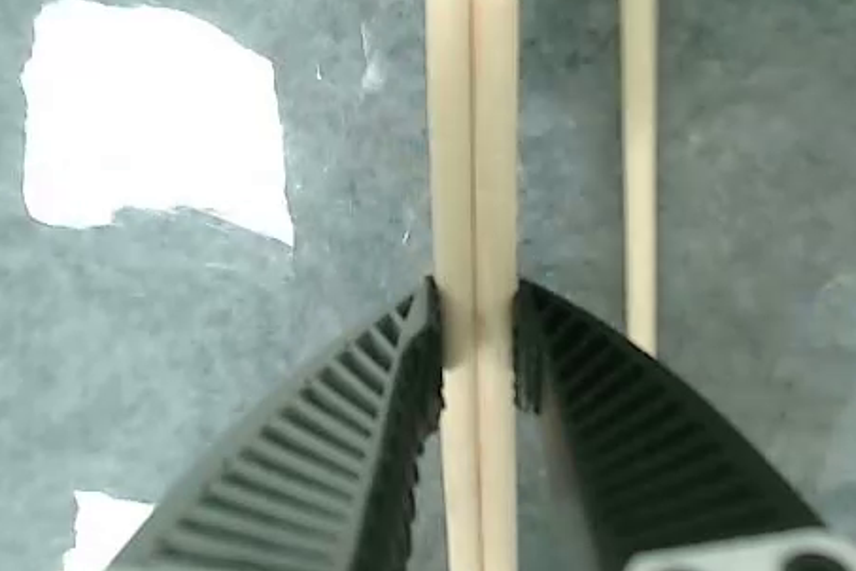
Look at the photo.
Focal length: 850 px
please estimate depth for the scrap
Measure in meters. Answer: 0.159 metres
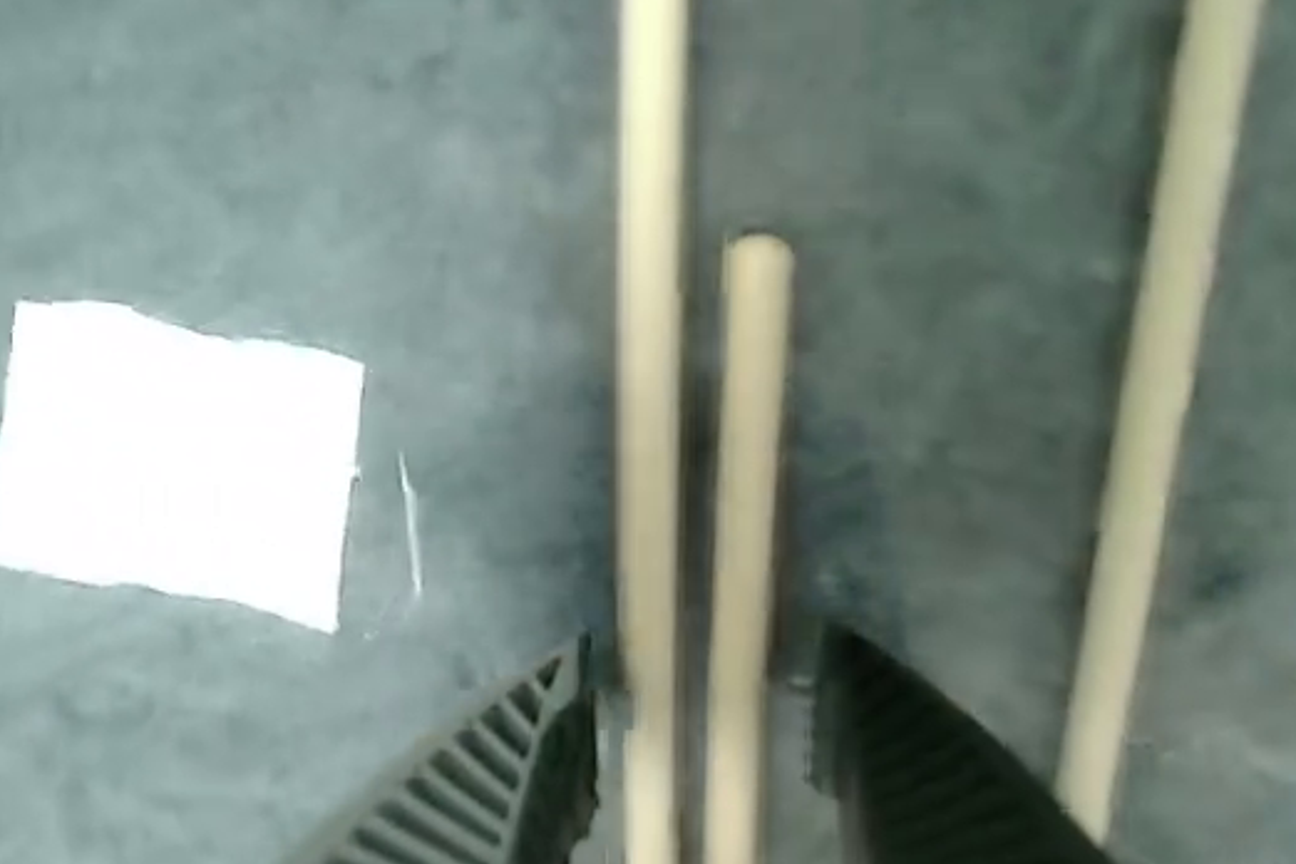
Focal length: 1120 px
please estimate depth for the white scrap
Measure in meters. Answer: 0.109 metres
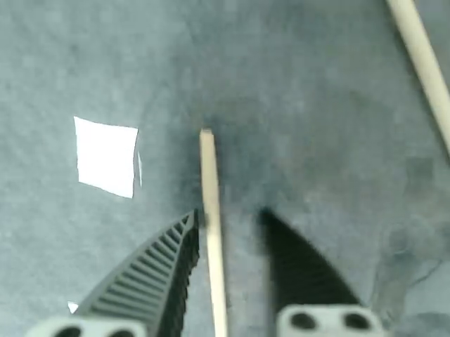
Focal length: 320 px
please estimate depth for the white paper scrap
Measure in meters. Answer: 0.103 metres
